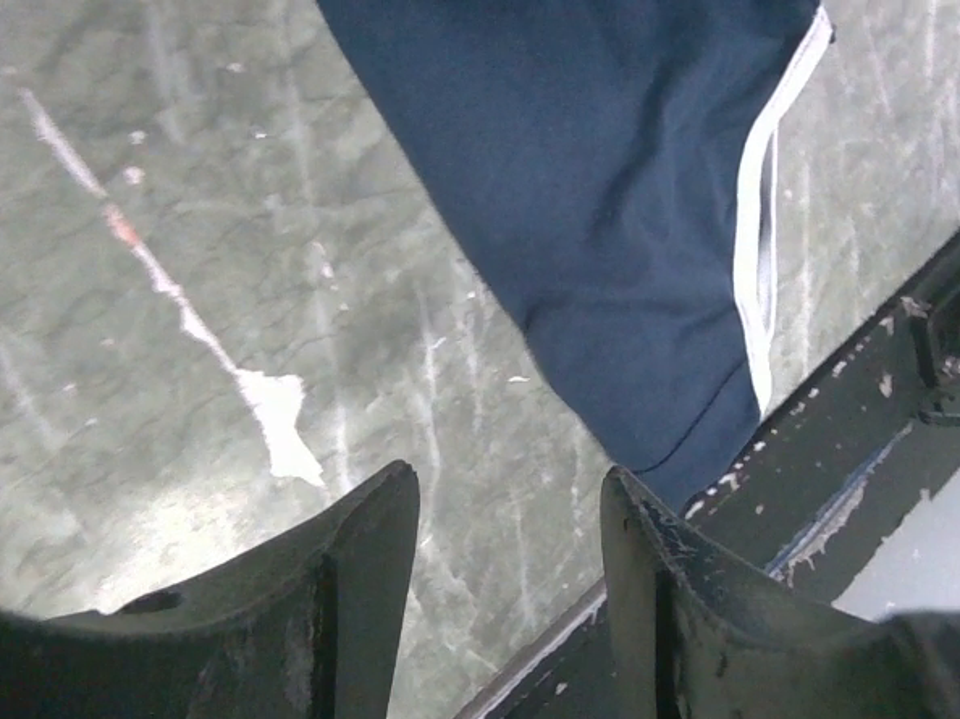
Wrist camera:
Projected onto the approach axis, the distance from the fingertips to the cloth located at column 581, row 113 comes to 0.12 meters.
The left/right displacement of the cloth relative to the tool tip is 0.02 meters to the right.
